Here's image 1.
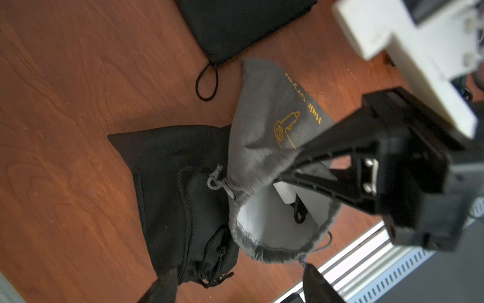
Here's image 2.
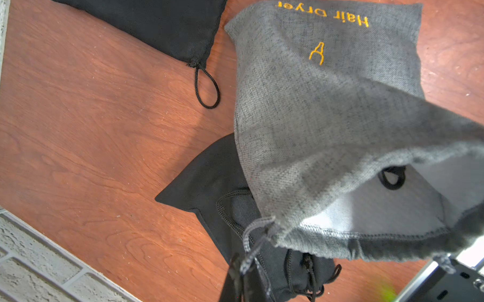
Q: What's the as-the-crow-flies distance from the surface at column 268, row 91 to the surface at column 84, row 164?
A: The real-world distance between the surface at column 268, row 91 and the surface at column 84, row 164 is approximately 33.5 centimeters.
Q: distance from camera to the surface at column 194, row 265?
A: The photo places the surface at column 194, row 265 at a depth of 29.8 centimeters.
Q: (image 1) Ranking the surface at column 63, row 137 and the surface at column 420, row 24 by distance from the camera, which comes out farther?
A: Of the surface at column 63, row 137 and the surface at column 420, row 24, the more remote from the camera is the surface at column 63, row 137.
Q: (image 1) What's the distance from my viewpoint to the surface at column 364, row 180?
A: The camera is separated from the surface at column 364, row 180 by 14.0 centimeters.
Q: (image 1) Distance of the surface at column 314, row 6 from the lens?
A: The camera's distance to the surface at column 314, row 6 comes out to 33.2 centimeters.
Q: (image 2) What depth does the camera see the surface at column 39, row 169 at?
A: The scene depth at the surface at column 39, row 169 is 33.1 centimeters.
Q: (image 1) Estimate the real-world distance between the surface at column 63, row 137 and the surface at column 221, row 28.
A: Between the surface at column 63, row 137 and the surface at column 221, row 28, the distance is 26.8 centimeters.
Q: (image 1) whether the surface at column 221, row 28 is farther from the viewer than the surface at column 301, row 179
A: Yes
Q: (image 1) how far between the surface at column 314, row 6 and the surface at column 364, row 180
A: From the surface at column 314, row 6 to the surface at column 364, row 180 it is 31.3 centimeters.
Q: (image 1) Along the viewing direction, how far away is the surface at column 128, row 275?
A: The surface at column 128, row 275 is at a depth of 28.4 centimeters.
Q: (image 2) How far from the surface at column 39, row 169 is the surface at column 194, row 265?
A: Between the surface at column 194, row 265 and the surface at column 39, row 169, the distance is 32.7 centimeters.
